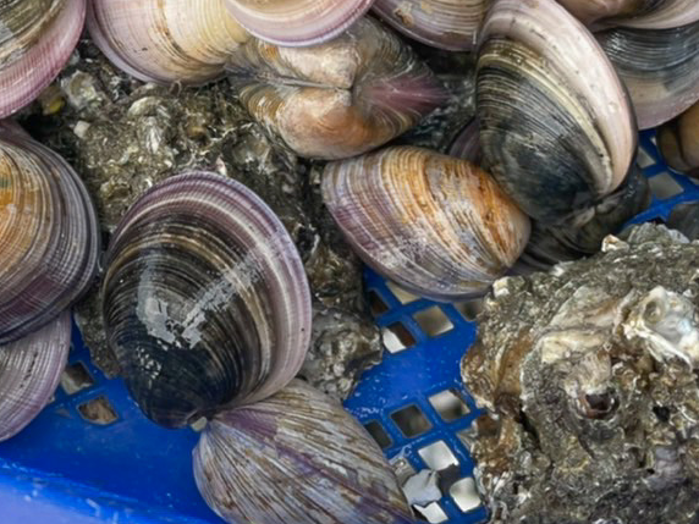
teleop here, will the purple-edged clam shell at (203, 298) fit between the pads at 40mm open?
no
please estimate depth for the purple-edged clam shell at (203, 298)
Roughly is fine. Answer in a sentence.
From the lens, the purple-edged clam shell at (203, 298) is about 420mm away.
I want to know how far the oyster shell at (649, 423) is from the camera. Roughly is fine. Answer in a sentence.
The distance from the camera to the oyster shell at (649, 423) is 387mm.
